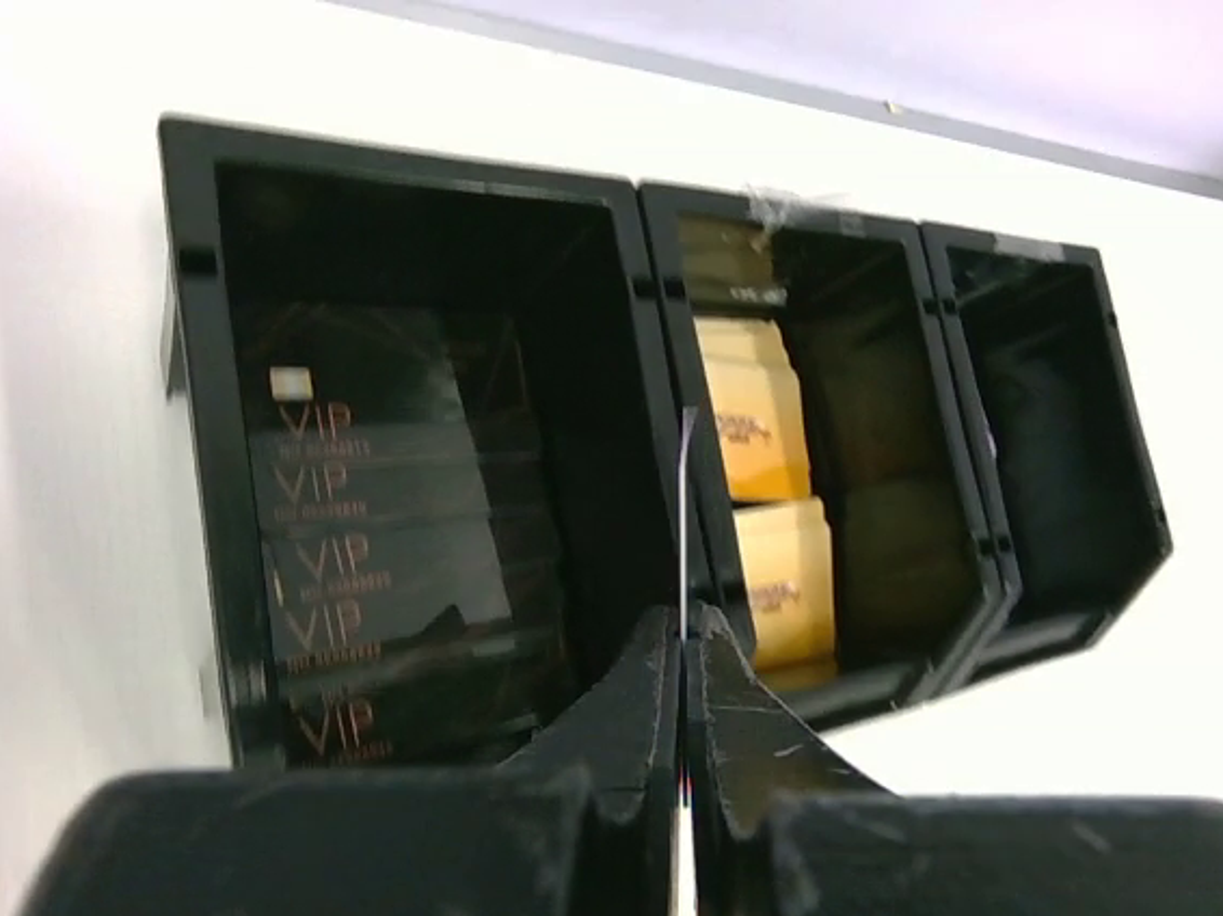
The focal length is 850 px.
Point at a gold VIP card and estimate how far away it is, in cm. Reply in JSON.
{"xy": [753, 383], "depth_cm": 33.8}
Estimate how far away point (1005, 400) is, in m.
0.41
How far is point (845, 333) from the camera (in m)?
0.34
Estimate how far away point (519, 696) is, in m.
0.27
